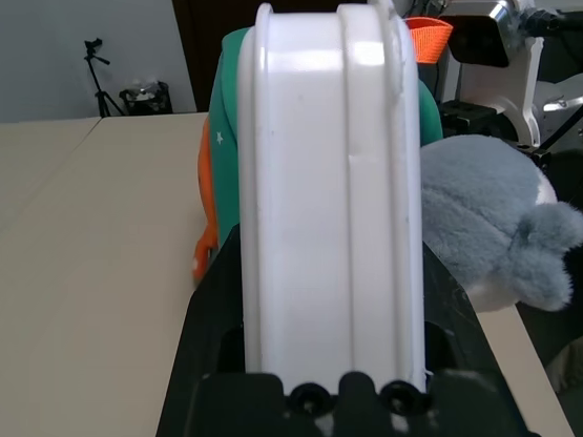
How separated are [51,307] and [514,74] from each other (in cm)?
44.3

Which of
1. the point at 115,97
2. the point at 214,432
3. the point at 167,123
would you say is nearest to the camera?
the point at 214,432

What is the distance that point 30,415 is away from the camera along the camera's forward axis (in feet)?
1.048

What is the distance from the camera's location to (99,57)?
269.0 centimetres

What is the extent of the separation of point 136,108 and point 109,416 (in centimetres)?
270.3

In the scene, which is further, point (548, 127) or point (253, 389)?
point (548, 127)

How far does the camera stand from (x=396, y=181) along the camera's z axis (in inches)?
2.79

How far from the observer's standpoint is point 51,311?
1.320 ft

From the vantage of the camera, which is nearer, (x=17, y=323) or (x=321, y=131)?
(x=321, y=131)

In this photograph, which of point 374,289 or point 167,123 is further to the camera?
point 167,123

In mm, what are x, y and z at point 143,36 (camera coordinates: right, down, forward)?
(-941, -1161, 2587)

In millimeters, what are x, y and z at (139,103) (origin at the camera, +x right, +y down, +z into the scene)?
(-993, -753, 2674)

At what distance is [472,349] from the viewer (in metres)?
0.075

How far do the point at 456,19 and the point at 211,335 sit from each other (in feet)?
0.836

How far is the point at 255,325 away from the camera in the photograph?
0.072 metres

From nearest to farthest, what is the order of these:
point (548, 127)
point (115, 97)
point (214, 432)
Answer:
point (214, 432), point (548, 127), point (115, 97)

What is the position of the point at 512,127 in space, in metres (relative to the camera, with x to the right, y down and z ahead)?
(0.152, -0.063, 0.282)

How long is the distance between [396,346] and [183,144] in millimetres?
649

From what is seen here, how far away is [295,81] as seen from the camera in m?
0.073

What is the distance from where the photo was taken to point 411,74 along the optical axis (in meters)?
0.072

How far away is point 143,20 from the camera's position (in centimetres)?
251.9
